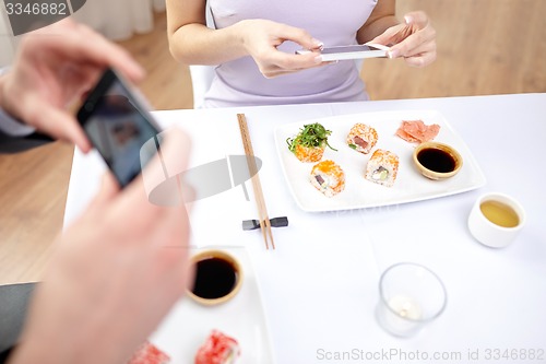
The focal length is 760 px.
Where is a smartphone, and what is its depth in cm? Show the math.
Location: (119, 126)
Opposite edges: (104, 72), (134, 177)
Size in the image = sqrt((134 - 104)^2 + (177 - 72)^2) = 109 px
Actual size ≈ 10.4 cm
Distance from the camera = focal length * actual size / size in the image = 760 * 10.4 / 109 = 72.5 cm
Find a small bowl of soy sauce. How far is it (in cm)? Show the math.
Location: (215, 277)
Opposite edges: (208, 304), (222, 250)
Size in the image = sqrt((222 - 208)^2 + (304 - 250)^2) = 56 px
Actual size ≈ 6.3 cm
Distance from the camera = focal length * actual size / size in the image = 760 * 6.3 / 56 = 85.5 cm
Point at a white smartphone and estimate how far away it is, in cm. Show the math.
Location: (349, 51)
Opposite edges: (296, 53), (388, 49)
Size in the image = sqrt((388 - 296)^2 + (53 - 49)^2) = 92 px
Actual size ≈ 11.7 cm
Distance from the camera = focal length * actual size / size in the image = 760 * 11.7 / 92 = 96.7 cm
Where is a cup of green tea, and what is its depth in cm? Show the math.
Location: (496, 220)
Opposite edges: (471, 232), (521, 206)
Size in the image = sqrt((521 - 471)^2 + (232 - 206)^2) = 56 px
Actual size ≈ 6.9 cm
Distance from the camera = focal length * actual size / size in the image = 760 * 6.9 / 56 = 93.6 cm
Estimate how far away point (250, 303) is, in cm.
85.2
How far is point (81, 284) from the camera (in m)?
0.589
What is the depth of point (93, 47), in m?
0.699
